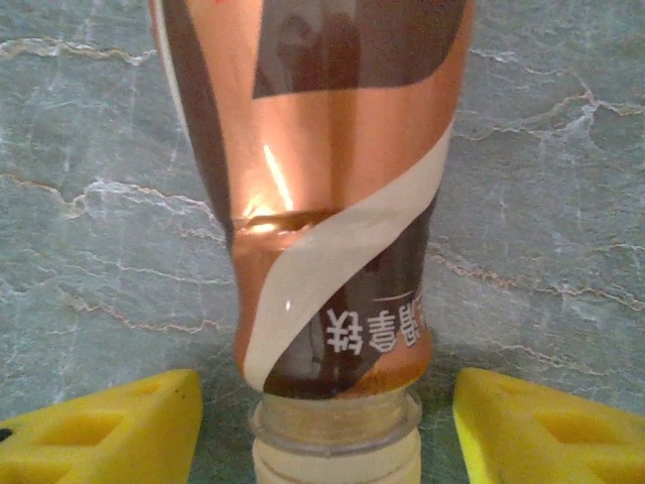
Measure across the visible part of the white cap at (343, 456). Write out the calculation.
True span ≈ 3.1 cm
Edges: (253, 456), (419, 456)
Span in the image = 419 - 253 = 166 px
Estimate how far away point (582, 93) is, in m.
0.098
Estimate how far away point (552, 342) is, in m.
0.094
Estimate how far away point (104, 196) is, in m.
0.103
